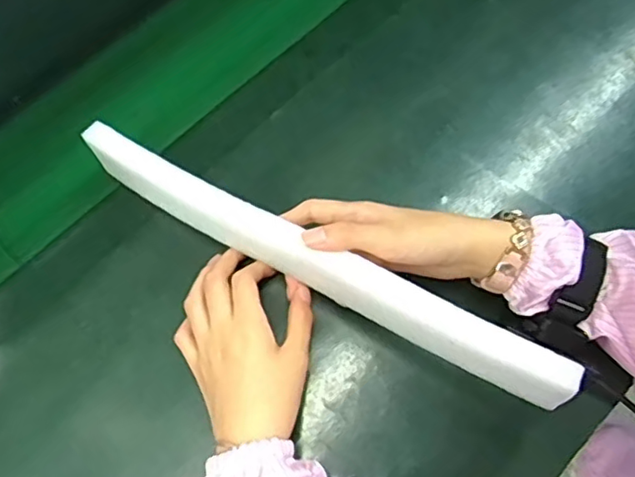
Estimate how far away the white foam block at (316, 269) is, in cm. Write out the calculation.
Edges: (83, 140), (578, 392)
Real size ≈ 38.2 cm
Apparent size = √((578 - 83)² + (392 - 140)²) = 555 px
Focal length ≈ 590 px
Distance from the camera = focal length × real size / apparent size = 590 × 38.2 / 555 = 40.6 cm
